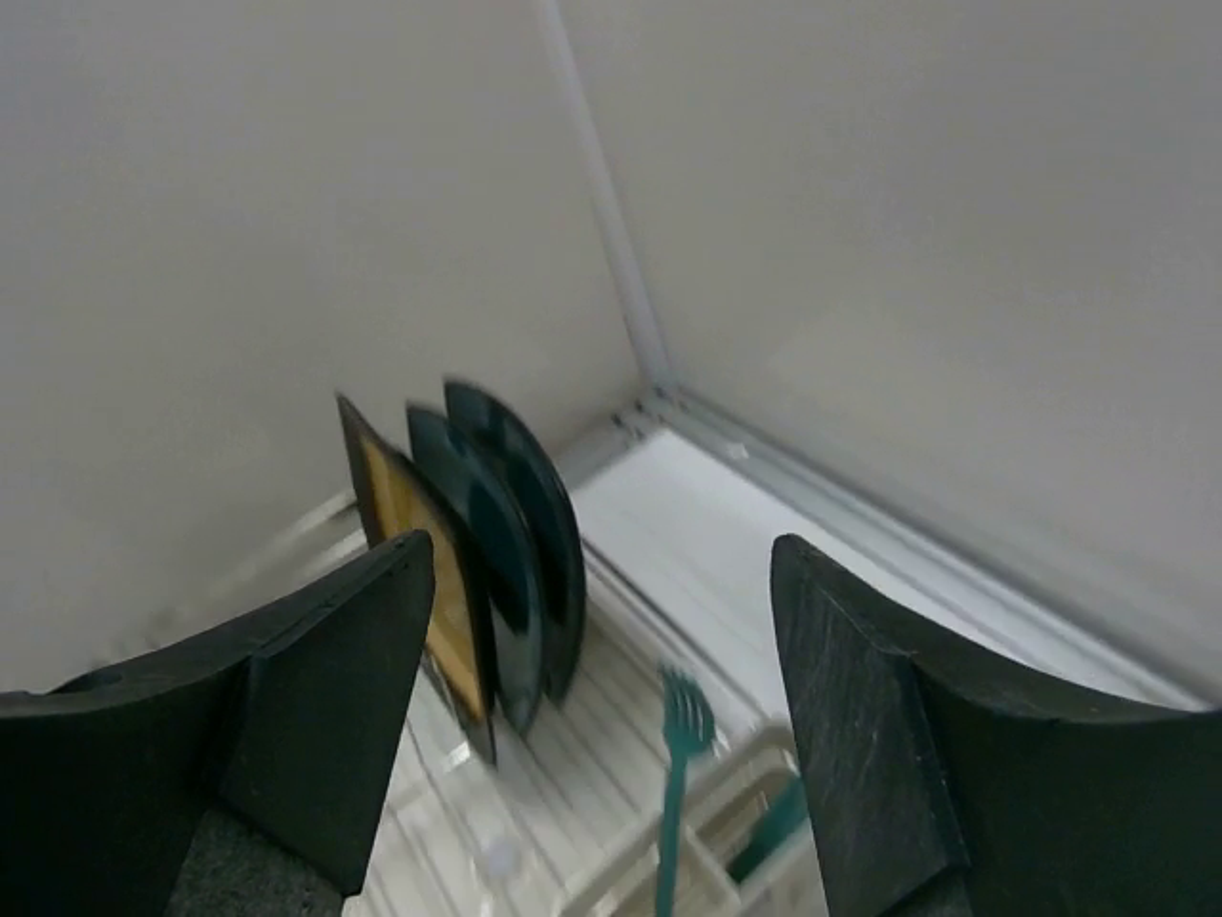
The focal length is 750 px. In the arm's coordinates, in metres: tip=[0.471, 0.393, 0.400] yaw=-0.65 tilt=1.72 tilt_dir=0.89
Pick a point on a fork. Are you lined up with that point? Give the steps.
Fork: pixel (674, 761)
Going straight down, the gripper lands: below the image
Offset right in the image ~ -0.011 m
Offset up in the image ~ 0.041 m
Image right, in the arm's axes = (cos(yaw), sin(yaw)) = (cos(-0.65), sin(-0.65)) = (0.796, -0.605)
Image up, in the arm's axes = (-sin(yaw), cos(yaw)) = (0.605, 0.796)
Move = offset right * image right + offset up * image up = -0.011 * (0.796, -0.605) + 0.041 * (0.605, 0.796) = (0.016, 0.039) m
Target = tip + move = (0.471, 0.393) + (0.016, 0.039) = (0.487, 0.432) m
Distance to move = sqrt(0.016**2 + 0.039**2) = 0.042 m
Lined up (within 0.02 m)? 0.042 >= 0.02, so no
